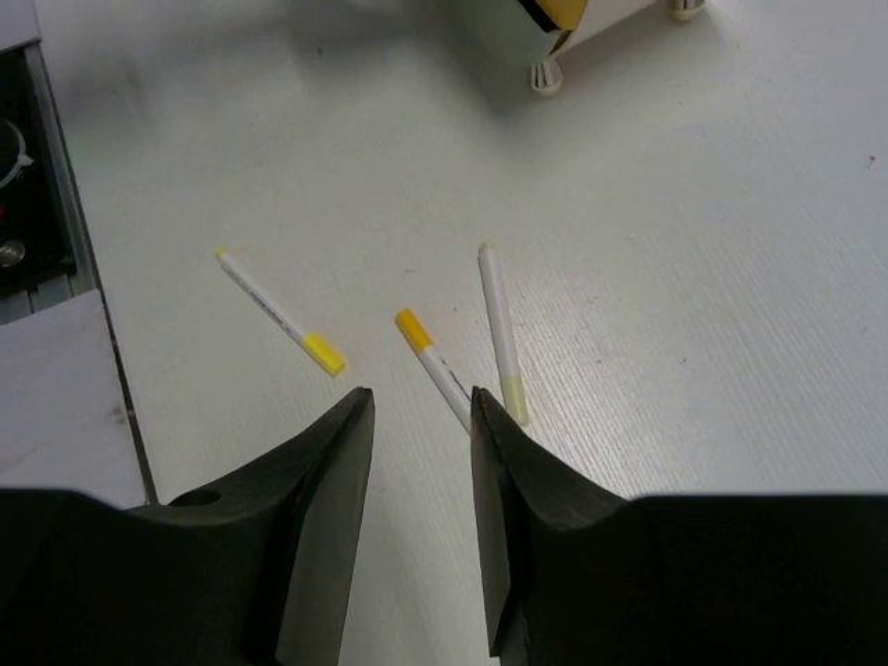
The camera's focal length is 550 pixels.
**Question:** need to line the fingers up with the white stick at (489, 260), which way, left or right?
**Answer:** Right.

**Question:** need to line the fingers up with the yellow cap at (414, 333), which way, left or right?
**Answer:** Left.

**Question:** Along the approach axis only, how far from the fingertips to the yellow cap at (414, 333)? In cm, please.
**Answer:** Approx. 14.4 centimetres.

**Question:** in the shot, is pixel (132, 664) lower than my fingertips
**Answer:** Yes.

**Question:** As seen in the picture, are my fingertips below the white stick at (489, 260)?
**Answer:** Yes.

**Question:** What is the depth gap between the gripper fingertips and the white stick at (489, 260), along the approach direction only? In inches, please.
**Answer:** Approx. 7.5 inches.

